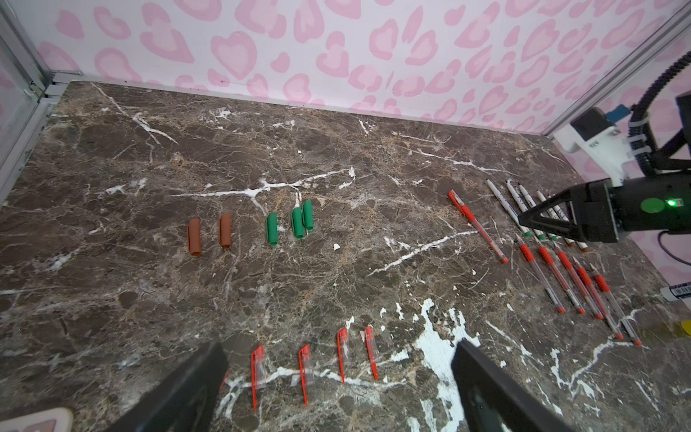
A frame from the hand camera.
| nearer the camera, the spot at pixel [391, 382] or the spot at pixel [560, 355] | The spot at pixel [391, 382]. |
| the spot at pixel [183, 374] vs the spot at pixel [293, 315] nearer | The spot at pixel [183, 374]. |
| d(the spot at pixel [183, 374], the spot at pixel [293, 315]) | 22.1 cm. |
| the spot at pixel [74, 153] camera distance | 31.1 cm. |
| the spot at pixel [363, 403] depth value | 26.0 cm. |
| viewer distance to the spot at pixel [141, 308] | 24.9 cm. |
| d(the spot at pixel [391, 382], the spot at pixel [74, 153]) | 47.6 cm. |
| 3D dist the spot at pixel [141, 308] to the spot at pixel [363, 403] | 25.1 cm. |
